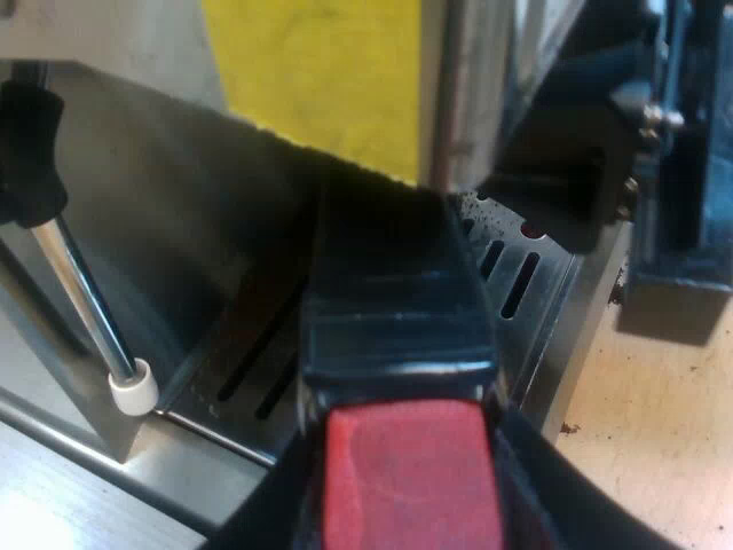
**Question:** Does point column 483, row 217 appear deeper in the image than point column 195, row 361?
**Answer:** Yes

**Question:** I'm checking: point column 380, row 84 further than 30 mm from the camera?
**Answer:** Yes

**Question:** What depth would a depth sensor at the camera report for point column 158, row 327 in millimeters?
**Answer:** 234 mm

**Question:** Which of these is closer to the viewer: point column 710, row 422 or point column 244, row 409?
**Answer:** Point column 244, row 409

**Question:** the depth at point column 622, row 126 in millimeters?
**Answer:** 148 mm

